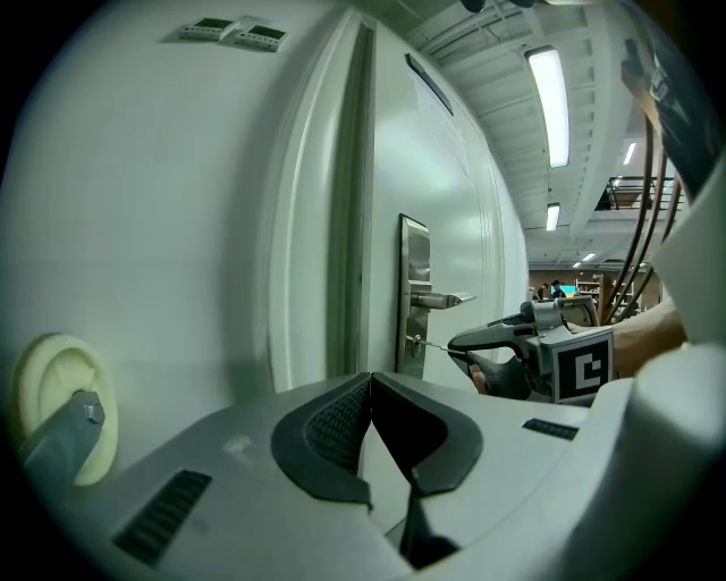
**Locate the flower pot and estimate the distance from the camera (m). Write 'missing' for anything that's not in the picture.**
missing

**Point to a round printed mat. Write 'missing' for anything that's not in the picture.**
missing

**Q: distance between the steel lock plate at column 414, row 297 and the point at column 256, row 310? Write 'missing' for anything that's not in the picture.**
Around 0.204 m.

